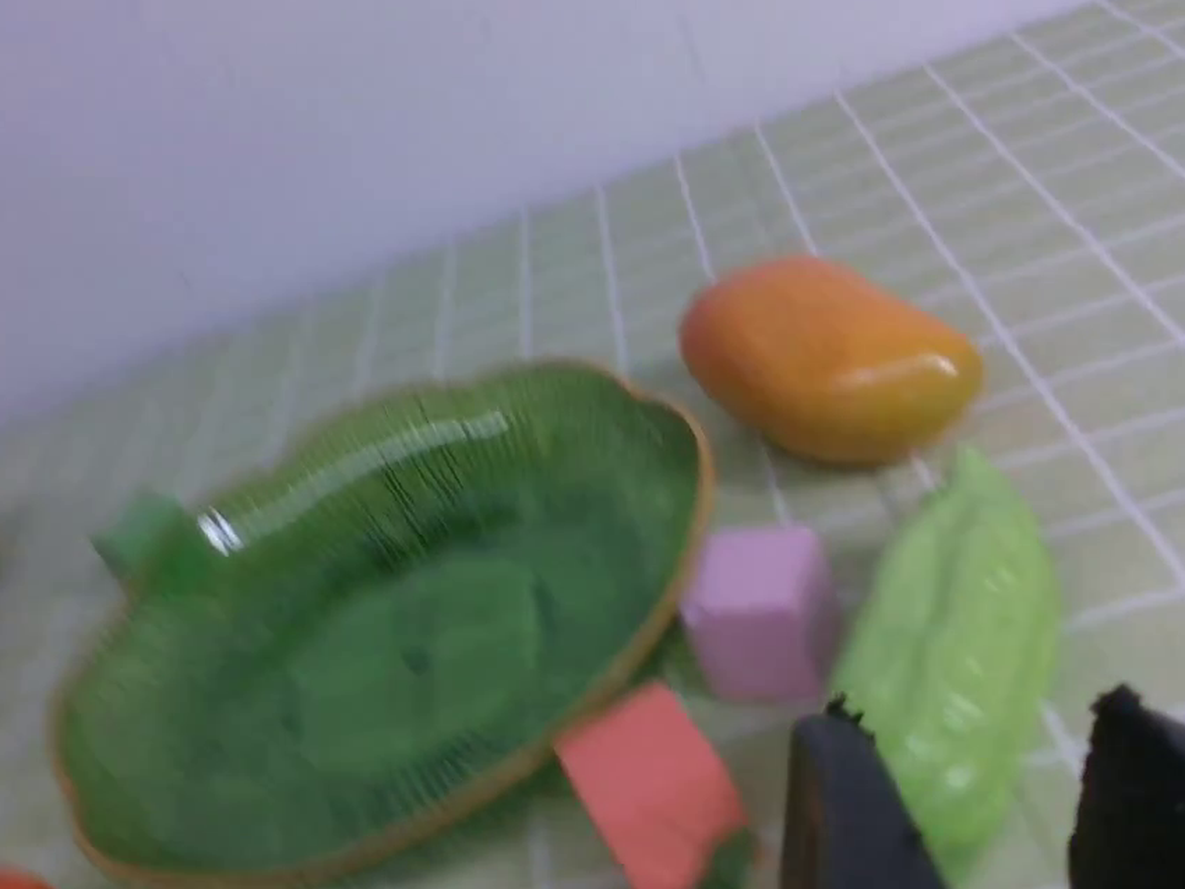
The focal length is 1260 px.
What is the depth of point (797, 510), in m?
0.435
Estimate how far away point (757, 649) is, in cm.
36.1
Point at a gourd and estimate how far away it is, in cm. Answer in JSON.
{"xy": [956, 646], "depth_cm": 29.5}
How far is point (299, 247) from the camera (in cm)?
79.3
